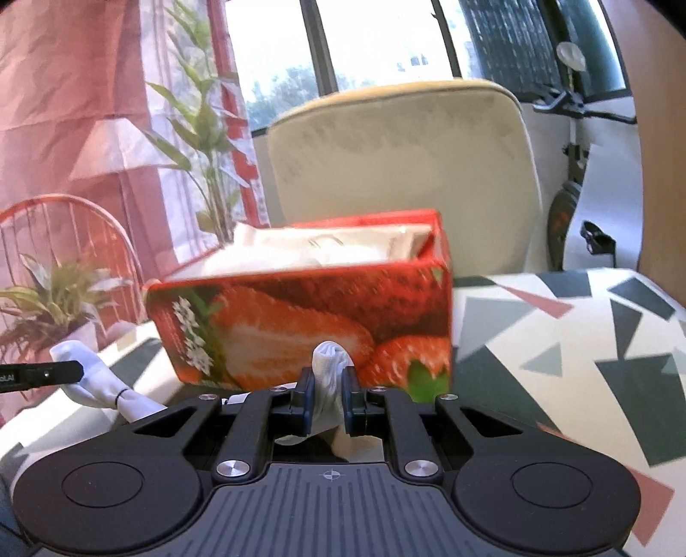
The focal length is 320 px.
Query: Depth reading at the box located at 300,317, in mm?
Result: 256
